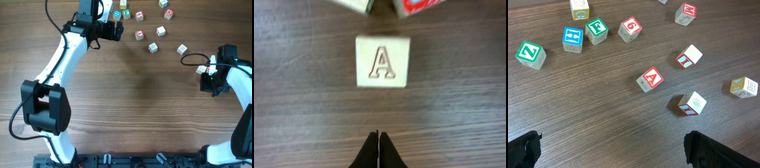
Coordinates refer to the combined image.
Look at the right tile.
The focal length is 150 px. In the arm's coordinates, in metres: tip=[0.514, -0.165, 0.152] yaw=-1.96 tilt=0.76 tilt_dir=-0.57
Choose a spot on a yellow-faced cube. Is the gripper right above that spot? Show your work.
Yellow-faced cube: at (743, 87)
Where the gripper would land: (597, 133)
Gap right in the picture ~ 0.274 m
Gap up in the picture ~ 0.084 m
Picture right, in the arm's axes = (cos(yaw), sin(yaw)) = (cos(-1.96), sin(-1.96)) = (-0.379, -0.925)
Picture up, in the arm's axes = (-sin(yaw), cos(yaw)) = (0.925, -0.379)
Move = gap right * picture right + gap up * picture up = 0.274 * (-0.379, -0.925) + 0.084 * (0.925, -0.379) = (-0.026, -0.285) m
New position = tip + move = (0.514, -0.165) + (-0.026, -0.285) = (0.488, -0.450) m
Length of the move = sqrt((-0.026)**2 + (-0.285)**2) = 0.286 m
Lined up (within 0.02 m)? 0.286 >= 0.02, so no
